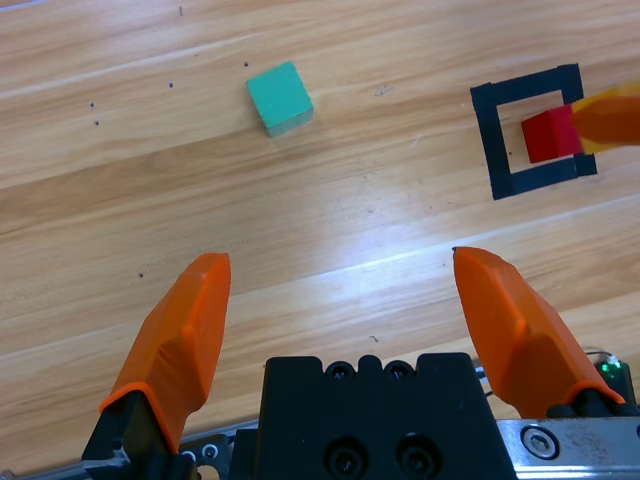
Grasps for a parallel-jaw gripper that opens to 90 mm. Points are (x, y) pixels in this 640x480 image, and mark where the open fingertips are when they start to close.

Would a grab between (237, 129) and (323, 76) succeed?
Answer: Yes

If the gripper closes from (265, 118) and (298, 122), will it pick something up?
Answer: No

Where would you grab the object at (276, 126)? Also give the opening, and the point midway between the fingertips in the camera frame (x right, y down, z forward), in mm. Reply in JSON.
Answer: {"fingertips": [[248, 122], [314, 89]], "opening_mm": 63, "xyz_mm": [-32, -116, 332]}

